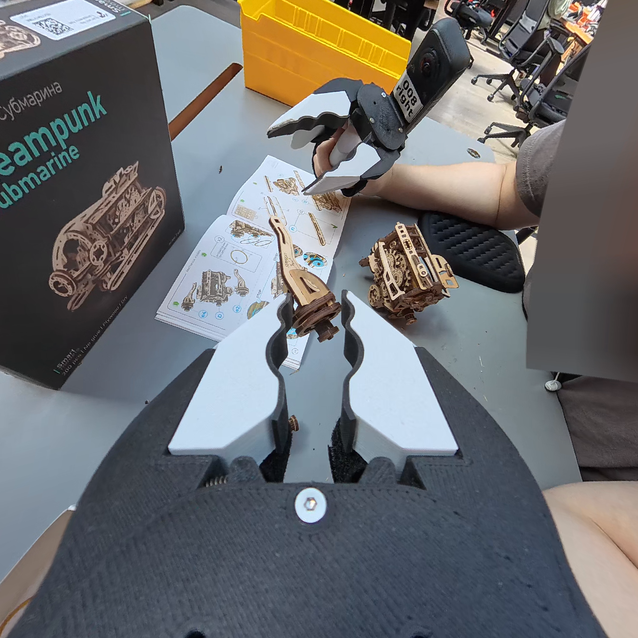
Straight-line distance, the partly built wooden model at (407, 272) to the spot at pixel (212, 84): 47 cm.
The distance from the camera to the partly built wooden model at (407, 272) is 27 cm.
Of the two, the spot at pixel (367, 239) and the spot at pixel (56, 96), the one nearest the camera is the spot at pixel (56, 96).
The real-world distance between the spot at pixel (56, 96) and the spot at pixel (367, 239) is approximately 32 cm.
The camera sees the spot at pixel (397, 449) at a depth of 6 cm.
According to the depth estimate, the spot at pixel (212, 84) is 45 cm from the camera.
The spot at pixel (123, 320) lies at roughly 24 cm from the camera.
